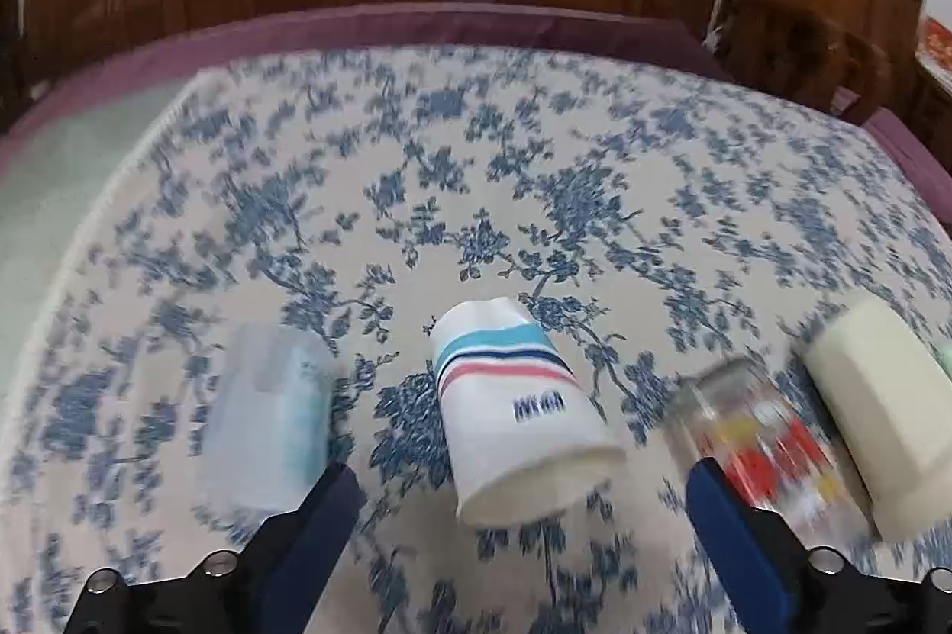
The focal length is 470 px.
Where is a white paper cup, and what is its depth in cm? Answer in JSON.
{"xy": [530, 446], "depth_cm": 15.9}
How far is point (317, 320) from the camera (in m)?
0.252
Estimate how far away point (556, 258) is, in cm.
29.4
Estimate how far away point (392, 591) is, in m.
0.180
